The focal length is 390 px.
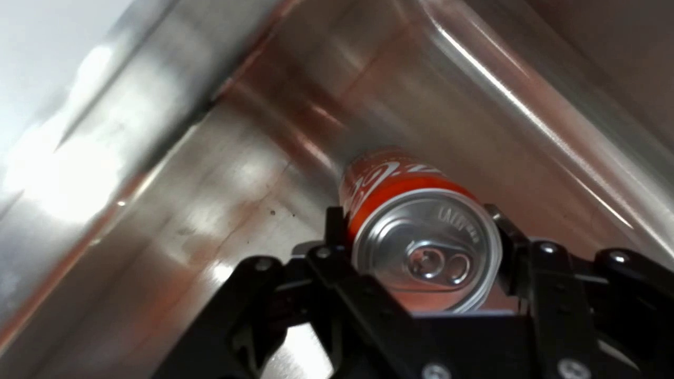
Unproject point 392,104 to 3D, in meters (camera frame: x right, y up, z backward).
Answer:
(0.028, 0.046, -0.204)

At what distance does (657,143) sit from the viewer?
193mm

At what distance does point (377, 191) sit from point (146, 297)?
14.5 cm

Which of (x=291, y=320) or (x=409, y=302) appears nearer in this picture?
(x=291, y=320)

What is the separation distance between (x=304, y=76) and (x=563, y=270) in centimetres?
14.3

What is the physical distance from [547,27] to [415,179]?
0.353ft

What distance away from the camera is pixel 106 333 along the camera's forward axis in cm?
20.8

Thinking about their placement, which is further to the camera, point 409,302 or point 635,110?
point 635,110

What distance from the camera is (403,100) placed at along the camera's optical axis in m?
0.20

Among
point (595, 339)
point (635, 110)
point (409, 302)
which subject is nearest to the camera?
point (595, 339)

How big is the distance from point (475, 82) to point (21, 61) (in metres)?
0.19

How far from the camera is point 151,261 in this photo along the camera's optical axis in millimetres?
204

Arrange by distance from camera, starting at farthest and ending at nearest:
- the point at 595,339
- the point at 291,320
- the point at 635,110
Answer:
the point at 635,110 → the point at 291,320 → the point at 595,339

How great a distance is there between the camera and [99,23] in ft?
0.41

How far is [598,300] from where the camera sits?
0.12 m

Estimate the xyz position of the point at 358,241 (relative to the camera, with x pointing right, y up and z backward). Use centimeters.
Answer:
(0.7, -1.8, -14.2)

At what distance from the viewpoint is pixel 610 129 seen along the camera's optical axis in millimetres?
197

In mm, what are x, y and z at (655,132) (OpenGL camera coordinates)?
(156, 29, -190)

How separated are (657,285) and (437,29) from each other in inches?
5.72

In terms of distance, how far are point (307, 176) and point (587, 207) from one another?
0.15 m

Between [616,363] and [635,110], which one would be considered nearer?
[616,363]

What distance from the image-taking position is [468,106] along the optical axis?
0.20 m

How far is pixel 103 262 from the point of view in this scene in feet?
0.64
